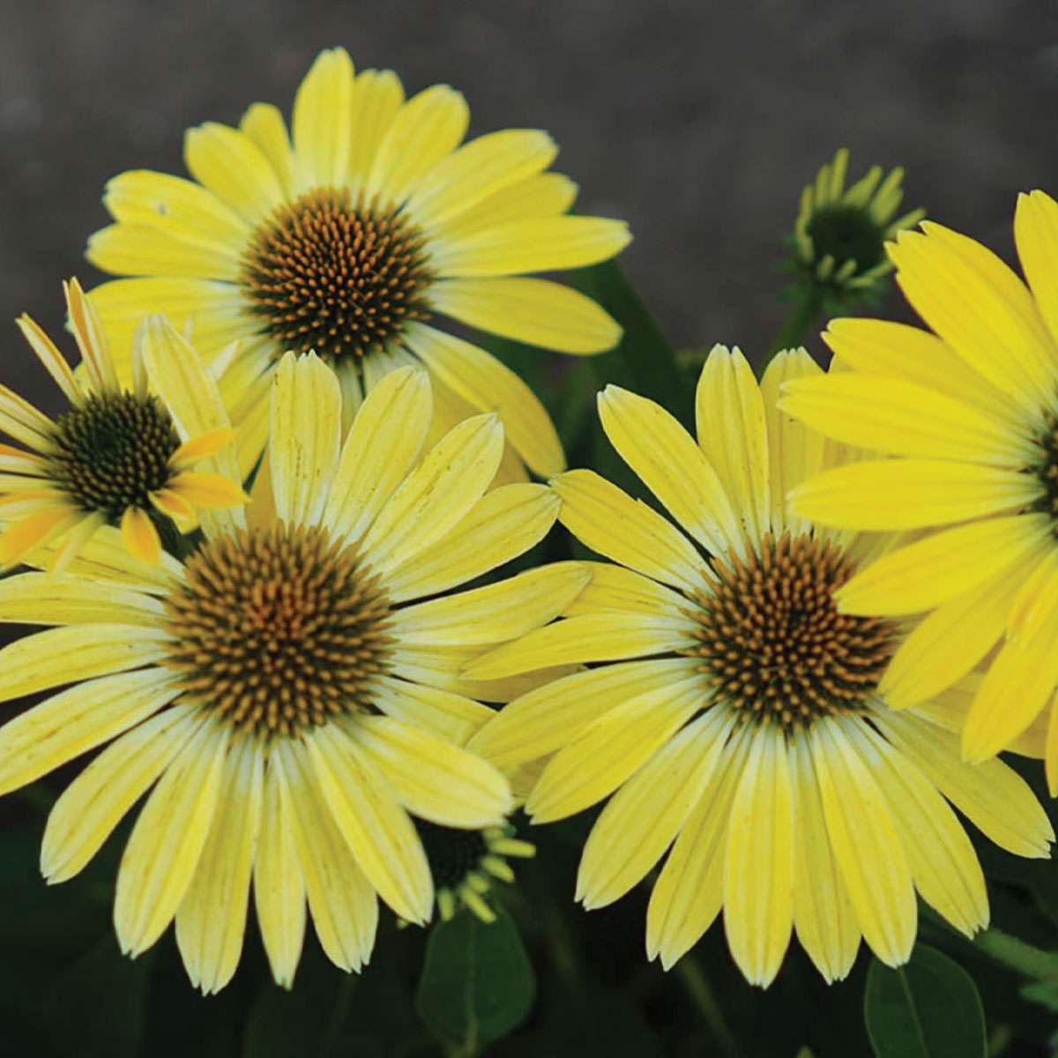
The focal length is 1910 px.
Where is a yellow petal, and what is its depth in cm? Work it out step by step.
Position in the image: (223, 873)
Edges: (202, 994), (250, 737)
Size in the image = √((250 - 202)² + (994 - 737)²) = 261 px
Physical size ≈ 3.6 cm
Depth = focal length × physical size / size in the image = 1910 × 3.6 / 261 = 26.3 cm
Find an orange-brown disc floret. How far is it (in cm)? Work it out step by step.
Position in the image: (277, 629)
Edges: (167, 614), (391, 642)
Size in the image = √((391 - 167)² + (642 - 614)²) = 226 px
Physical size ≈ 3.3 cm
Depth = focal length × physical size / size in the image = 1910 × 3.3 / 226 = 27.9 cm
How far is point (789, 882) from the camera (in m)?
0.26
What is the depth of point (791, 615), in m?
0.28
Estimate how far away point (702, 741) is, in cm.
27.7
